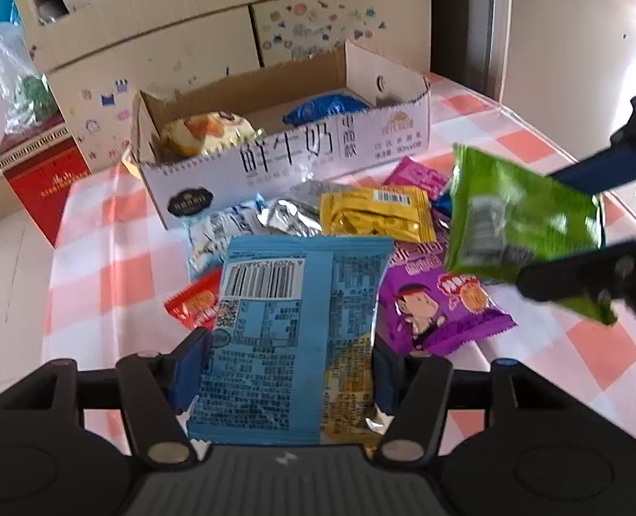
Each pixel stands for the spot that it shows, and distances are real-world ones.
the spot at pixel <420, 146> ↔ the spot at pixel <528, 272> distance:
0.29 metres.
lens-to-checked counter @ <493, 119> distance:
0.44 metres.
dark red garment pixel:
Not visible.
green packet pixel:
<522, 218>
